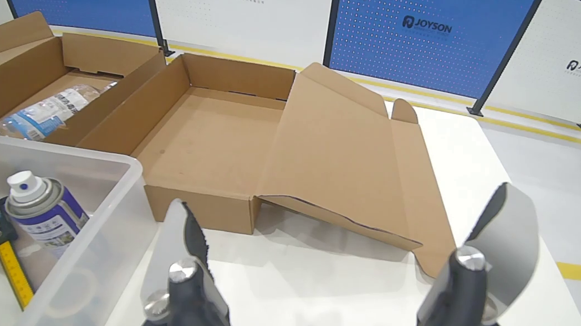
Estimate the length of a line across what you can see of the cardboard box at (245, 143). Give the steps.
Physical size ~ 48.4 cm
Edge pixels: (110, 116), (436, 182)
Size in the image = sqrt((436 - 110)**2 + (182 - 116)**2) = 333 px
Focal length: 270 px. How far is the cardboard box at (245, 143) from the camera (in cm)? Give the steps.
Depth = focal length * physical size / size in the image = 270 * 48.4 / 333 = 39.2 cm
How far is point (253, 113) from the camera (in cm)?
48.6
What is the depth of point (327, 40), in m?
2.250
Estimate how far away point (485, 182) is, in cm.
46.0
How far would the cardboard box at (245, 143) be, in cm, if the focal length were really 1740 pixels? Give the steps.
Depth = focal length * physical size / size in the image = 1740 * 48.4 / 333 = 252.9 cm
